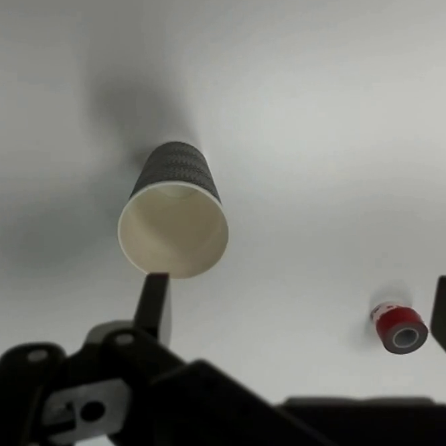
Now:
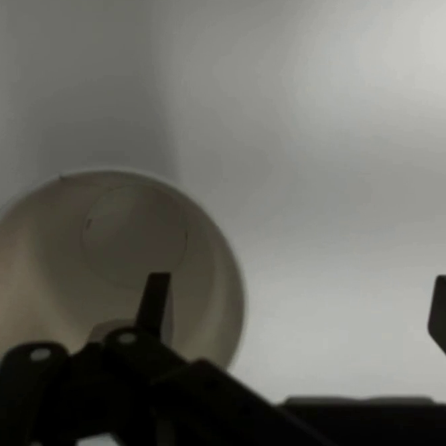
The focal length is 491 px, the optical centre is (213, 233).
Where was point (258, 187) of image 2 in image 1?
[245, 130]
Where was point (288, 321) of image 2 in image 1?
[270, 202]
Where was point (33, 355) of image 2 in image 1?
on the gripper
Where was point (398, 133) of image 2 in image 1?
[328, 88]
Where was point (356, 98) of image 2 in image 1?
[300, 71]
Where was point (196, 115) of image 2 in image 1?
[203, 94]
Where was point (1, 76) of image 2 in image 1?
[90, 88]
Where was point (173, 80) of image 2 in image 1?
[188, 76]
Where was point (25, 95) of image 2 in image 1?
[105, 97]
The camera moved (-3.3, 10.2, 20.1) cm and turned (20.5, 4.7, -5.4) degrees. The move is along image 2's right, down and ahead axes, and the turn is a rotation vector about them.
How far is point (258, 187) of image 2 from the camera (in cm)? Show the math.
In image 1: (245, 130)
Lens distortion: small
Without the rotation = (245, 130) rotated by (-20.5, -4.7, 5.4) degrees = (205, 309)
Shift in y = 309 - 187 = 122 px
Pixels from centre = 309 - 233 = 76 px
Depth = (focal length · move down - pixels from centre · move ahead) / shift = (491 · 10.2 - 76 · 20.1) / 122 = (5008.2 - 1527.6) / 122 = 3480.6 / 122 = 28.5 cm
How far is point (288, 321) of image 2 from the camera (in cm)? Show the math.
In image 1: (270, 202)
Lens distortion: small
Without the rotation = (270, 202) rotated by (-20.5, -4.7, 5.4) degrees = (225, 385)
Shift in y = 385 - 321 = 64 px
Pixels from centre = 385 - 233 = 152 px
Depth = (focal length · move down - pixels from centre · move ahead) / shift = (491 · 10.2 - 152 · 20.1) / 64 = (5008.2 - 3055.2) / 64 = 1953 / 64 = 30.5 cm
